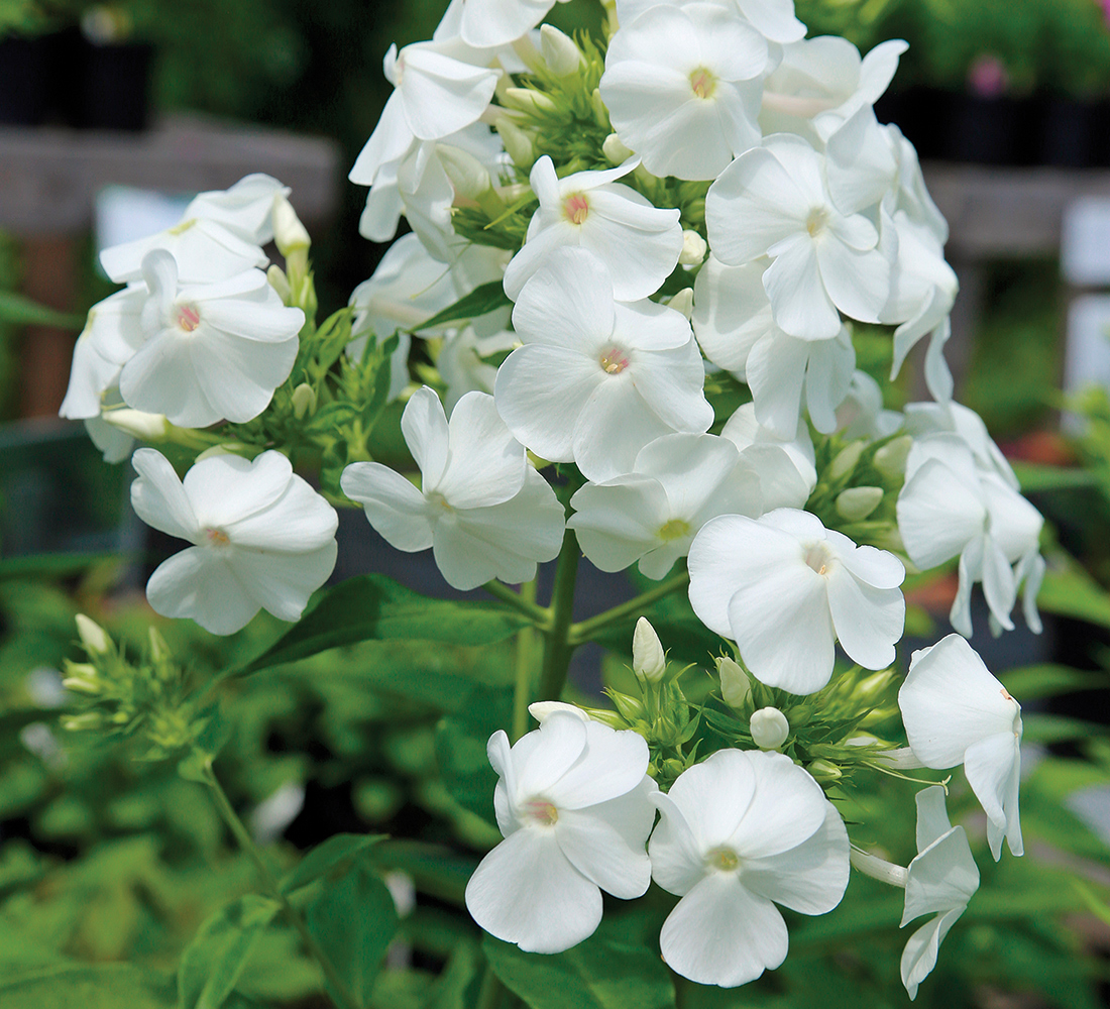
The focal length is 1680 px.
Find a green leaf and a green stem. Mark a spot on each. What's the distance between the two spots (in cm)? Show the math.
Green leaf: at (387, 622), depth ~ 27.8 cm
Green stem: at (559, 621), depth ~ 29.0 cm
Gap in the image plane ~ 2.8 cm
Depth gap = 29.0 - 27.8 = 1.2 cm
Total distance = sqrt(gap in the image plane**2 + depth gap**2) = sqrt(2.8**2 + 1.2**2) = 3.0 cm
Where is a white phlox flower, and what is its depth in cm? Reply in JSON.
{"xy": [564, 832], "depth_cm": 23.8}
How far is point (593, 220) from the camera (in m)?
0.26
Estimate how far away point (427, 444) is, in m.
0.25
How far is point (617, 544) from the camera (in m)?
0.26
